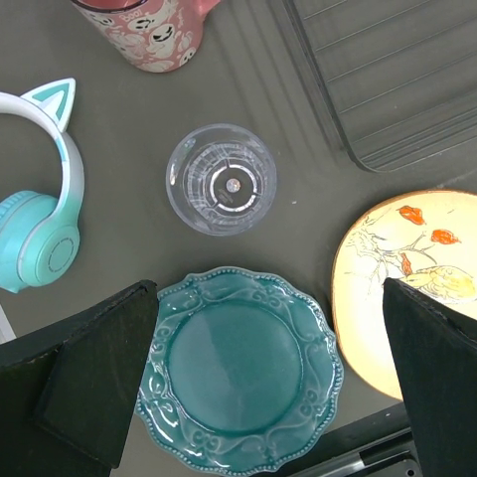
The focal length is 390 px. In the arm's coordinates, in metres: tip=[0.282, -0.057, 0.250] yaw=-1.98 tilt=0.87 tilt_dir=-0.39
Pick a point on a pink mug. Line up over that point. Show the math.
Pink mug: pixel (157, 34)
Spot straight below the gripper: (278, 257)
Error right in the image ≈ -0.091 m
Error up in the image ≈ 0.177 m
Image right, in the arm's axes = (cos(yaw), sin(yaw)) = (cos(-1.98), sin(-1.98)) = (-0.398, -0.917)
Image up, in the arm's axes = (-sin(yaw), cos(yaw)) = (0.917, -0.398)
Move = error right × image right + error up × image up = -0.091 × (-0.398, -0.917) + 0.177 × (0.917, -0.398) = (0.199, 0.013) m
Target = tip + move = (0.282, -0.057) + (0.199, 0.013) = (0.481, -0.044) m
Length of the move = √(0.199² + 0.013²) = 0.199 m
Already lined up (within 0.02 m)? 0.199 ≥ 0.02, so no
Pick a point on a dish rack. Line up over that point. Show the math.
Dish rack: pixel (406, 79)
Spot straight below the gripper: (278, 257)
Error right in the image ≈ 0.124 m
Error up in the image ≈ 0.169 m
Image right, in the arm's axes = (cos(yaw), sin(yaw)) = (cos(-1.98), sin(-1.98)) = (-0.398, -0.917)
Image up, in the arm's axes = (-sin(yaw), cos(yaw)) = (0.917, -0.398)
Move = error right × image right + error up × image up = 0.124 × (-0.398, -0.917) + 0.169 × (0.917, -0.398) = (0.106, -0.181) m
Target = tip + move = (0.282, -0.057) + (0.106, -0.181) = (0.388, -0.238) m
Length of the move = √(0.106² + (-0.181)²) = 0.210 m
Already lined up (within 0.02 m)? 0.210 ≥ 0.02, so no
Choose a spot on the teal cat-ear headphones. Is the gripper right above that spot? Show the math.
Teal cat-ear headphones: pixel (25, 245)
Spot straight below the gripper: (278, 257)
Error right in the image ≈ -0.206 m
Error up in the image ≈ 0.014 m
Image right, in the arm's axes = (cos(yaw), sin(yaw)) = (cos(-1.98), sin(-1.98)) = (-0.398, -0.917)
Image up, in the arm's axes = (-sin(yaw), cos(yaw)) = (0.917, -0.398)
Move = error right × image right + error up × image up = -0.206 × (-0.398, -0.917) + 0.014 × (0.917, -0.398) = (0.095, 0.183) m
Target = tip + move = (0.282, -0.057) + (0.095, 0.183) = (0.377, 0.126) m
Length of the move = √(0.095² + 0.183²) = 0.206 m
Lined up (within 0.02 m)? 0.206 ≥ 0.02, so no
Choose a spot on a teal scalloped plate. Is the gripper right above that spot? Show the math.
Teal scalloped plate: pixel (243, 377)
Spot straight below the gripper: (278, 257)
Error right in the image ≈ -0.035 m
Error up in the image ≈ -0.118 m
Image right, in the arm's axes = (cos(yaw), sin(yaw)) = (cos(-1.98), sin(-1.98)) = (-0.398, -0.917)
Image up, in the arm's axes = (-sin(yaw), cos(yaw)) = (0.917, -0.398)
Move = error right × image right + error up × image up = -0.035 × (-0.398, -0.917) + (-0.118) × (0.917, -0.398) = (-0.094, 0.079) m
Target = tip + move = (0.282, -0.057) + (-0.094, 0.079) = (0.188, 0.022) m
Length of the move = √((-0.094)² + 0.079²) = 0.123 m
Lined up (within 0.02 m)? 0.123 ≥ 0.02, so no
